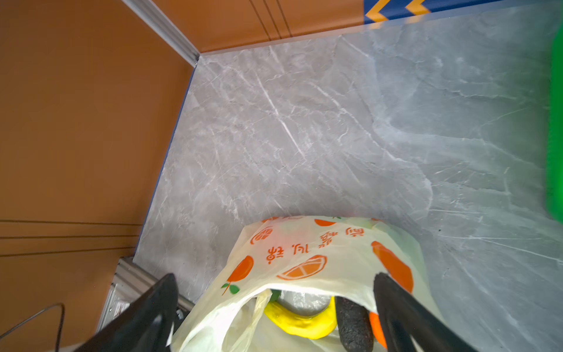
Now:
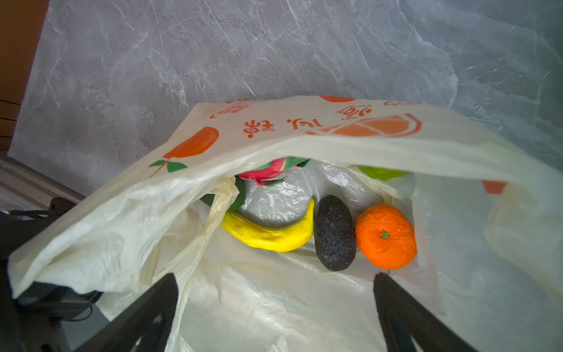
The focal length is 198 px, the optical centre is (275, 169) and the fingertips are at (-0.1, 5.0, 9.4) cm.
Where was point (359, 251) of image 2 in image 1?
[375, 339]
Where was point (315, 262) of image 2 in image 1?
[339, 350]
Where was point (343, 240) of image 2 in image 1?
[357, 328]
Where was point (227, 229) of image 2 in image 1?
[270, 317]
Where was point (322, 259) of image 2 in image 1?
[344, 346]
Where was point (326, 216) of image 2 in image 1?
[341, 306]
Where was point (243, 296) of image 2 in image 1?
out of view
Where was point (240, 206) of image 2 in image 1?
[278, 297]
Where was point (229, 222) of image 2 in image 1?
[270, 311]
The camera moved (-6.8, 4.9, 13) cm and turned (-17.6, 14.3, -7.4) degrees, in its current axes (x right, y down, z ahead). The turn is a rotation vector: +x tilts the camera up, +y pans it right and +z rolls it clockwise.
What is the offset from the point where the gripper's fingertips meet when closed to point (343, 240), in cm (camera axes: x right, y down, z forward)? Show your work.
Match in image 1: (357, 328)
Lens distortion: small
Without the rotation = (357, 328) rotated by (17.6, -14.3, 7.4) degrees = (282, 245)
Disparity in x = 282 − 343 = -61 px
Pixels from centre = 282 − 275 = 7 px
Depth = (focal length × move right − pixels from centre × move ahead) ÷ disparity = (198 × (-6.8) − 7 × 13) ÷ (-61) = (-1346.4 − 91) ÷ (-61) = -1437.4 ÷ (-61) = 23.6 cm
Right of the camera ≈ 8.2 cm
Down from the camera ≈ 7.9 cm
Offset = (right, down, depth) − fingertips = (8.2, 7.9, 23.6) − (-0.1, 5.0, 9.4) = (8.3, 2.9, 14.2) cm
Between the fingers? no
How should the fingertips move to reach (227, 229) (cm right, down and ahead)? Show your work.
Match in image 1: (270, 317)
Lens distortion: small
Without the rotation = (270, 317) rotated by (17.6, -14.3, 7.4) degrees = (210, 238)
Disparity in x = 210 − 227 = -17 px
Pixels from centre = 210 − 275 = -65 px
Depth = (focal length × move right − pixels from centre × move ahead) ÷ disparity = (198 × (-6.8) − (-65) × 13) ÷ (-17) = (-1346.4 − (-845)) ÷ (-17) = -501.4 ÷ (-17) = 29.5 cm
Right of the camera ≈ -7.1 cm
Down from the camera ≈ 8.3 cm
Offset = (right, down, depth) − fingertips = (-7.1, 8.3, 29.5) − (-0.1, 5.0, 9.4) = (-7.0, 3.3, 20.1) cm
Between the fingers? no
